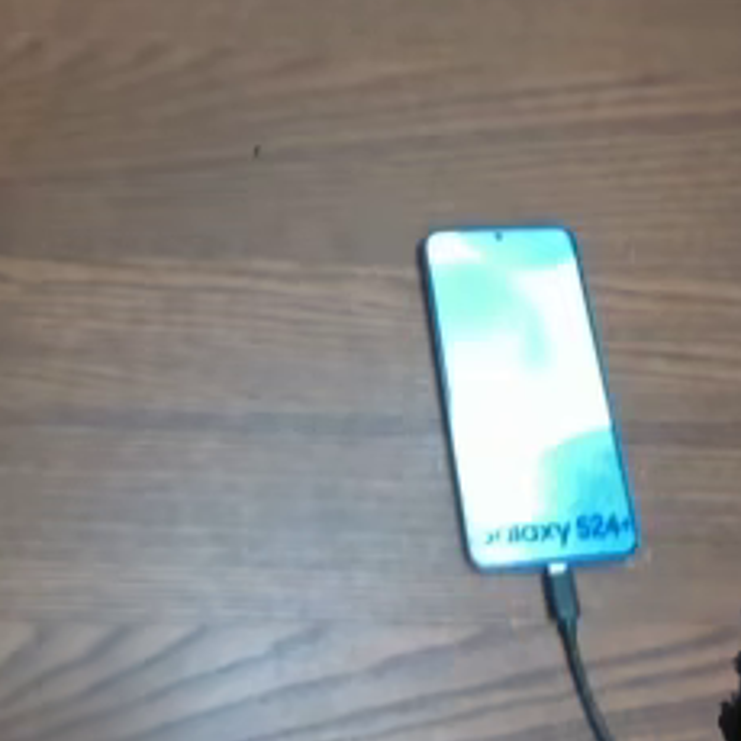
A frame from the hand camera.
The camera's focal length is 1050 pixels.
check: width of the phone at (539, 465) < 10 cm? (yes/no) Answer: yes
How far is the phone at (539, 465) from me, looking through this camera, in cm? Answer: 45.8 cm
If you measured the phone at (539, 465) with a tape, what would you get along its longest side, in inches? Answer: 6.1 in
